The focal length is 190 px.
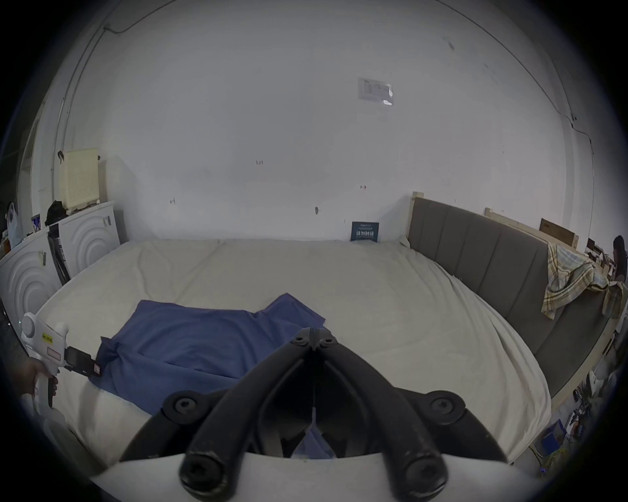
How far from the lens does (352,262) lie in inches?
31.84

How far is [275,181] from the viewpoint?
1.010 m

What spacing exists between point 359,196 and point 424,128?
2.220 feet

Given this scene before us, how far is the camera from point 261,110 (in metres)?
0.848

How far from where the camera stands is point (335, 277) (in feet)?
2.262

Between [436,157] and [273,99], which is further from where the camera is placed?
[436,157]

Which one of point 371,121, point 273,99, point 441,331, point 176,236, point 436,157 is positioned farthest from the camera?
point 176,236

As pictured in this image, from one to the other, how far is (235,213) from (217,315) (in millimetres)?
770

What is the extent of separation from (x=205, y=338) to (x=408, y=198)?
4.114ft

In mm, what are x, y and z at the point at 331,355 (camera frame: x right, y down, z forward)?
(8, 50, 80)

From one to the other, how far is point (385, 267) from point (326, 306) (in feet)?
1.213

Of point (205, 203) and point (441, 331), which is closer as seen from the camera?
point (441, 331)

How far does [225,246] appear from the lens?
93.9cm

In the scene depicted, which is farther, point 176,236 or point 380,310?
point 176,236

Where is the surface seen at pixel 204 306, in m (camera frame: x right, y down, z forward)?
(-0.327, 0.167, 0.479)

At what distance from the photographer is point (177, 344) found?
33.7 cm

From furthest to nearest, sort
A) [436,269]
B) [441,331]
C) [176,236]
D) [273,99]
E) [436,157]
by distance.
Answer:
1. [176,236]
2. [436,157]
3. [273,99]
4. [436,269]
5. [441,331]

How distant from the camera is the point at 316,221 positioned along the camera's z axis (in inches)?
43.67

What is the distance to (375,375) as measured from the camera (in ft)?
0.203

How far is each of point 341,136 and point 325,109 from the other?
192 millimetres

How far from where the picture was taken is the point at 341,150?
3.156 feet

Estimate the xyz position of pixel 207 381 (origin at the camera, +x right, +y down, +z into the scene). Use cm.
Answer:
(-21.3, 26.2, 27.2)

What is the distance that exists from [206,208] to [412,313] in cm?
120.9
